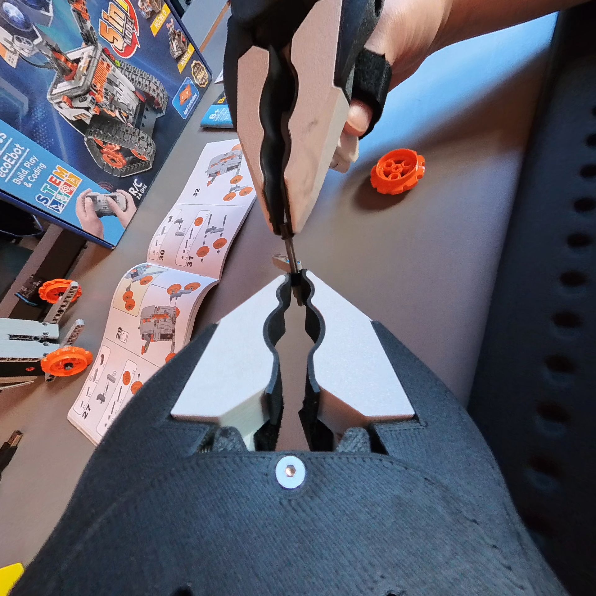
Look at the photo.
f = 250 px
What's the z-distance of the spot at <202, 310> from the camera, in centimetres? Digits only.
24.2
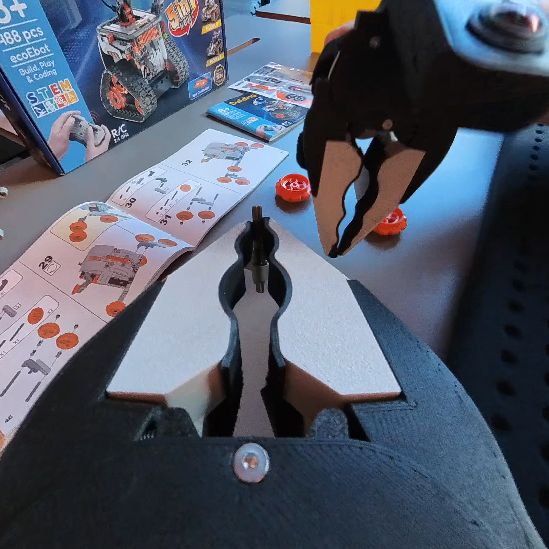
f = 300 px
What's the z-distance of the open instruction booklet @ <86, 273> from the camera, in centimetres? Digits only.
24.6
